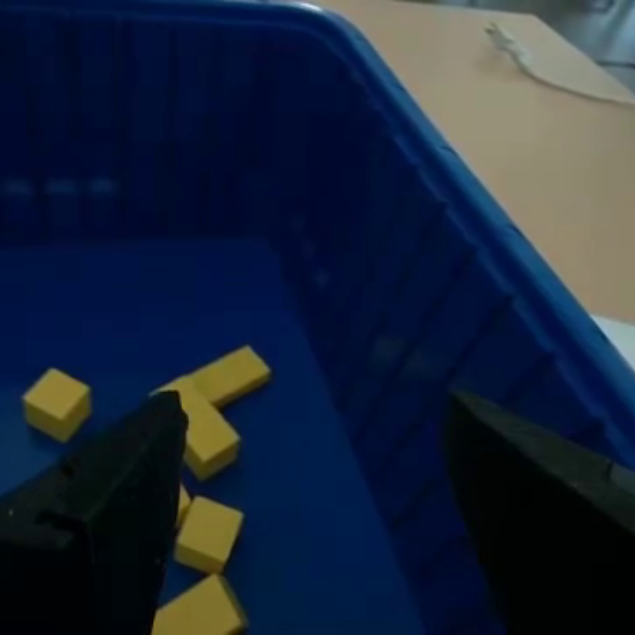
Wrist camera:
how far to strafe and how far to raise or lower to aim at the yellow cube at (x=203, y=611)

left by 1.6 inches / down by 7.8 inches

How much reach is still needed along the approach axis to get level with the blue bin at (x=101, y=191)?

14.7 inches

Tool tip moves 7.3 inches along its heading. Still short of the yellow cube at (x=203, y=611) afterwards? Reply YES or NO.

NO

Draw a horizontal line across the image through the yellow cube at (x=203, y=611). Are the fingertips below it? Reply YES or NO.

NO

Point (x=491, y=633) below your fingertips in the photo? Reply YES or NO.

YES

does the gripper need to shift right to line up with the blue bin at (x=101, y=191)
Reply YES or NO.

NO

